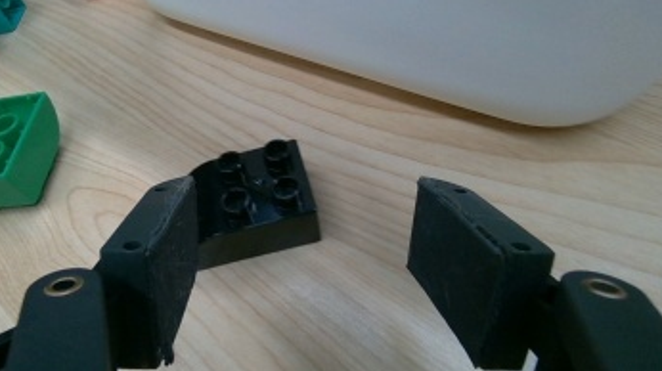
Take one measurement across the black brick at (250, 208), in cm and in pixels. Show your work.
Real span ≈ 3.5 cm
Edge pixels: (236, 151), (262, 253)
Apparent span = sqrt((262 - 236)^2 + (253 - 151)^2) = 105 px
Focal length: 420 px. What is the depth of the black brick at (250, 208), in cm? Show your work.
Depth = focal length * real span / apparent span = 420 * 3.5 / 105 = 14.0 cm
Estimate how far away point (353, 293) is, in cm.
12.9
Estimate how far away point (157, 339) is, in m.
0.071
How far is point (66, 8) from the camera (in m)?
0.278
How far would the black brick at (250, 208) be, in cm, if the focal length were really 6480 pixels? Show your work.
Depth = focal length * real span / apparent span = 6480 * 3.5 / 105 = 216.0 cm
